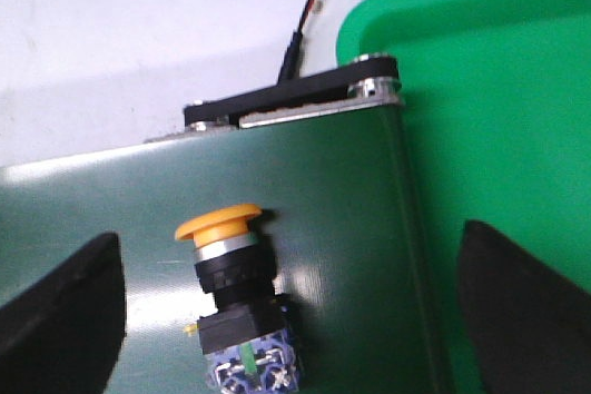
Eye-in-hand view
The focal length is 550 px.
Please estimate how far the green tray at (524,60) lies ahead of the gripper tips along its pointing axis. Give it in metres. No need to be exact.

The green tray at (524,60): 0.21 metres.

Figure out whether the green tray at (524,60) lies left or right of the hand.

Right, judging by the image.

